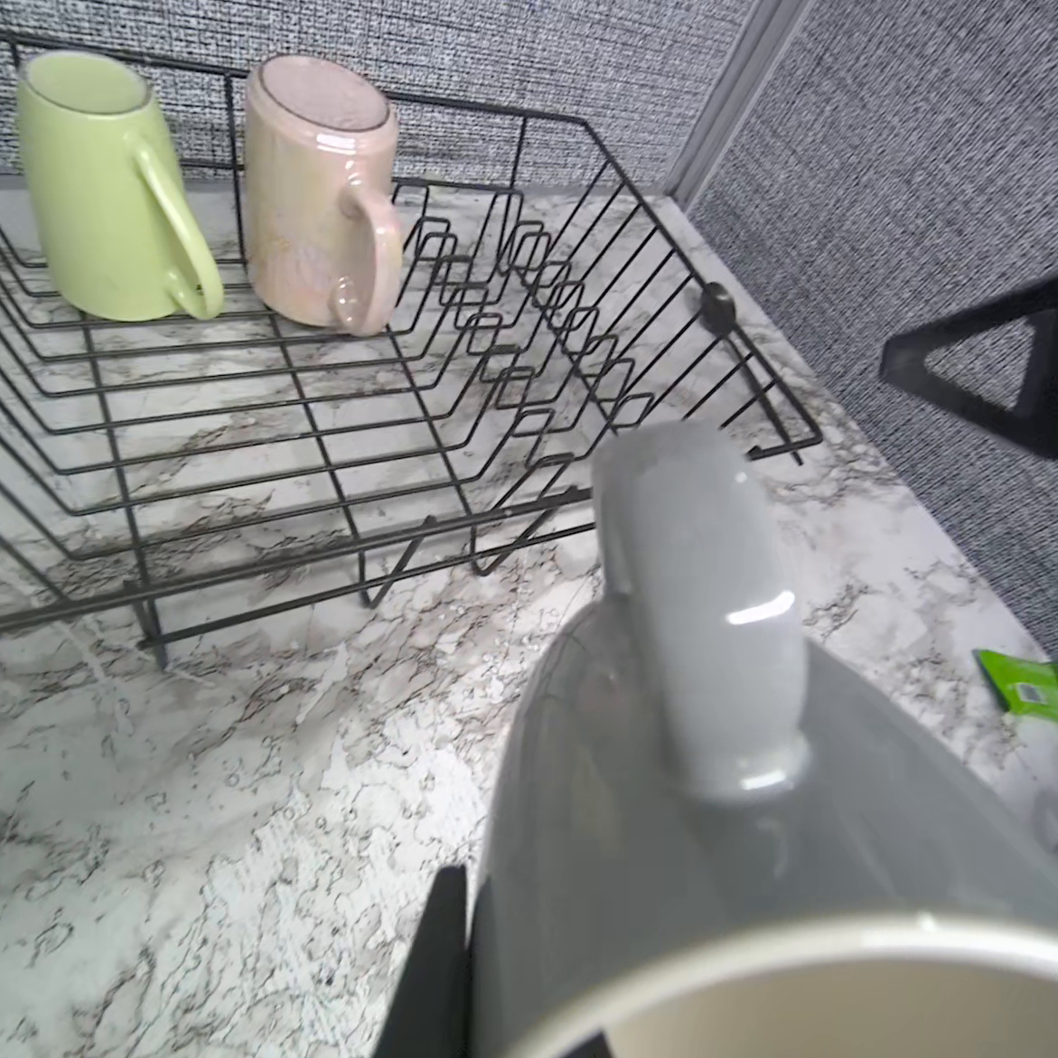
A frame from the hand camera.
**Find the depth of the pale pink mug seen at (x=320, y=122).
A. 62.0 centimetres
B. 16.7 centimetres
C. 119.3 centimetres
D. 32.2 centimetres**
D

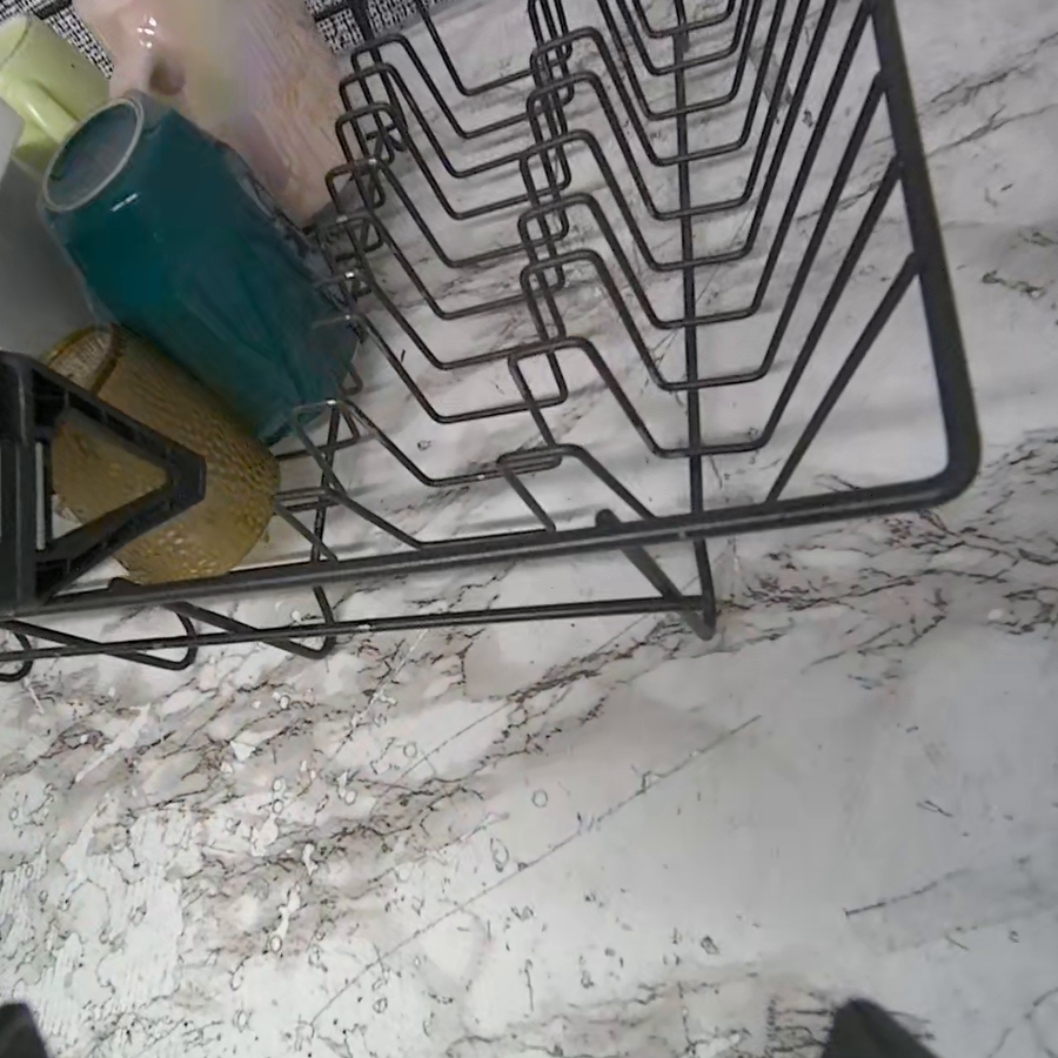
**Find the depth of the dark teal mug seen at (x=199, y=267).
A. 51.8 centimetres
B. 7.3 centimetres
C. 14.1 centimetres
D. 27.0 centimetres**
D

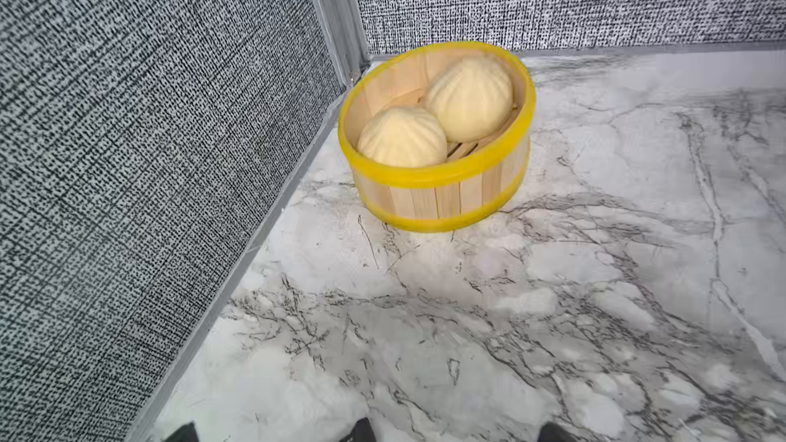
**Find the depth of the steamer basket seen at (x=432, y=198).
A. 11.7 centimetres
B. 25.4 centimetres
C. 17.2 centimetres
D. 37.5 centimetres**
B

